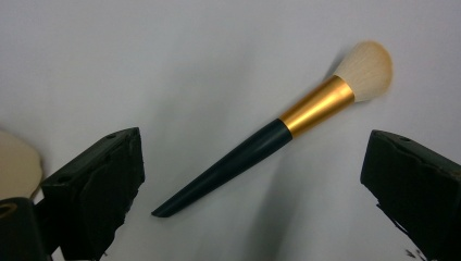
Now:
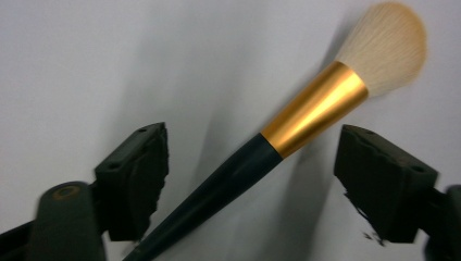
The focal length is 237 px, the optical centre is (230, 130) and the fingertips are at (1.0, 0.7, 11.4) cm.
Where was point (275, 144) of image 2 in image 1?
[288, 126]
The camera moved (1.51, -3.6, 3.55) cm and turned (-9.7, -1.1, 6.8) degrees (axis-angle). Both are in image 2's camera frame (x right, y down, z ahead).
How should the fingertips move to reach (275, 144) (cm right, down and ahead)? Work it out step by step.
Match in image 1: (288, 126)
Lens distortion: small
Corrected for the turn = (288, 126) rotated by (9.7, 1.1, -6.8) degrees = (291, 78)
Parallax in y = 78 - 144 = -66 px
Pixels from centre = 78 - 130 = -52 px
Depth = (focal length * move down - pixels from centre * move ahead) / parallax = (237 * (-3.6) - (-52) * 3.55) / (-66) = (-853.2 - (-184.6)) / (-66) = -668.6 / (-66) = 10.1 cm
Right of the camera = (x - centre x) * depth / focal length = (275 - 230) * 10.1 / 237 = 1.9 cm
Down from the camera = (y - centre y) * depth / focal length = (144 - 130) * 10.1 / 237 = 0.6 cm
Offset = (right, down, depth) - fingertips = (1.9, 0.6, 10.1) - (1.0, 0.7, 11.4) = (0.9, -0.1, -1.3) cm
Is that point where the fingertips would close? yes
